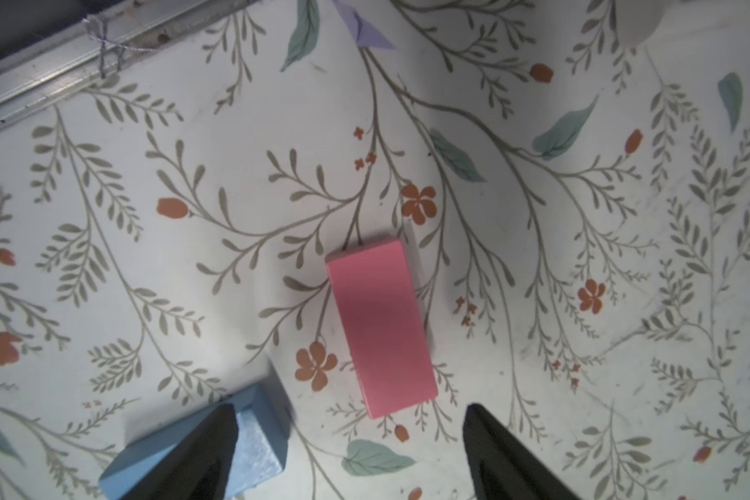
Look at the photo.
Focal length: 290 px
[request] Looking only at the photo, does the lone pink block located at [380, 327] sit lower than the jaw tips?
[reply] No.
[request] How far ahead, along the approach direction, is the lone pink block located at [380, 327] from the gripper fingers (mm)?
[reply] Around 20 mm.
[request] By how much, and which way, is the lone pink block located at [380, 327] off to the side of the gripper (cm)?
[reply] Right 1.2 cm.
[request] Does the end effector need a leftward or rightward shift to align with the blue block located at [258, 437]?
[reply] Left.
